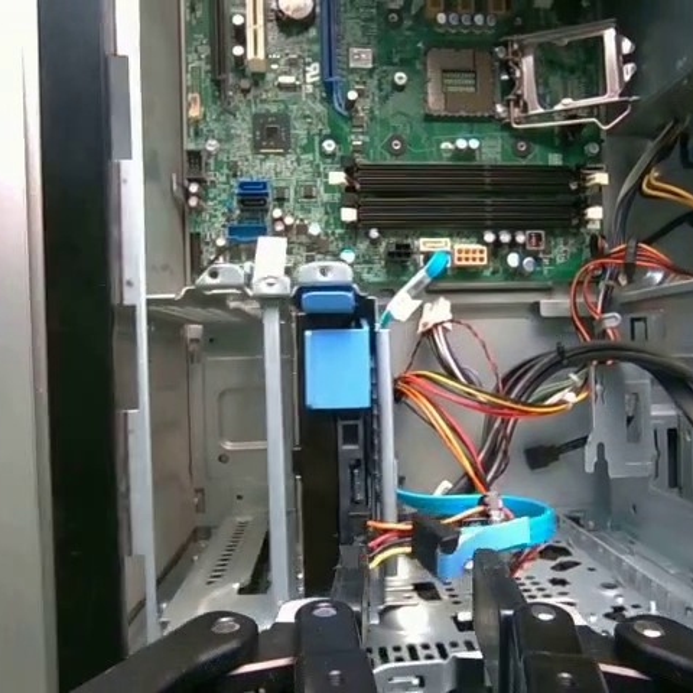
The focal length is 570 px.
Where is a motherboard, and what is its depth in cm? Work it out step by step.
Position in the image: (348, 136)
Edge pixels: (186, 142), (601, 142)
Span in the image = 601 - 186 = 415 px
Real span ≈ 24.2 cm
Distance from the camera = focal length · real span / span in the image = 570 · 24.2 / 415 = 33.2 cm
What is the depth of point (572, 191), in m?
0.333
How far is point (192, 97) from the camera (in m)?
0.315
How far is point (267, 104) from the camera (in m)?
0.323
